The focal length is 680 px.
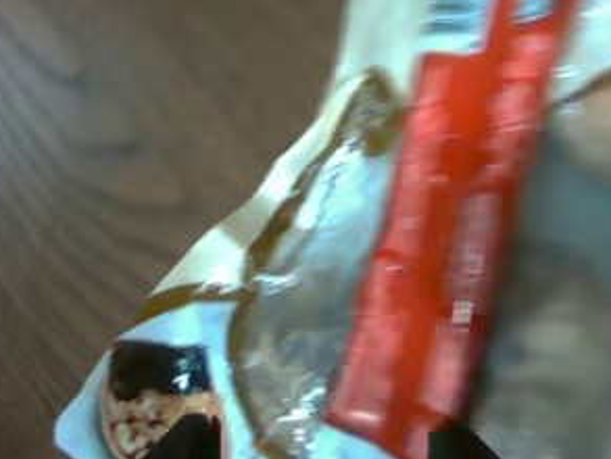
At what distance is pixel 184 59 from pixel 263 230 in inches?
2.90

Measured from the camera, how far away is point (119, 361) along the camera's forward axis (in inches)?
6.71

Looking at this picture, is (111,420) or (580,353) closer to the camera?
(580,353)

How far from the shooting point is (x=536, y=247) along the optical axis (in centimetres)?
13.3

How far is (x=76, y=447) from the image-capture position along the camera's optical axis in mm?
167

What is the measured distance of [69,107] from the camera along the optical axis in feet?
0.80

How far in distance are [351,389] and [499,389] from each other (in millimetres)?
31

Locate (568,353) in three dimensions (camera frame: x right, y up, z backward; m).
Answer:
(0.050, -0.024, -0.127)

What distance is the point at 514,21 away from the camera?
134mm

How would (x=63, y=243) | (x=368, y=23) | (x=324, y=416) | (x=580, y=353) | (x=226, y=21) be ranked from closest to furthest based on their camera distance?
(x=580, y=353) → (x=324, y=416) → (x=368, y=23) → (x=226, y=21) → (x=63, y=243)

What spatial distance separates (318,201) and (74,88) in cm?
11.7

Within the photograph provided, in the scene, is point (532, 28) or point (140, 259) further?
point (140, 259)

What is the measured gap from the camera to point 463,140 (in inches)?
5.39

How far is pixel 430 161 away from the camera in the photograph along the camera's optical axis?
0.460 feet

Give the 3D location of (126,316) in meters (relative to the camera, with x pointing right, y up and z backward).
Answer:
(-0.058, -0.028, -0.222)

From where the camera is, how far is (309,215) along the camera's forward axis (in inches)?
6.87

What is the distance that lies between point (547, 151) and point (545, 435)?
0.185 ft

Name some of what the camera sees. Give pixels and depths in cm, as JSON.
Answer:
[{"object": "red stick packet", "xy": [451, 228], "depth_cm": 13.6}]
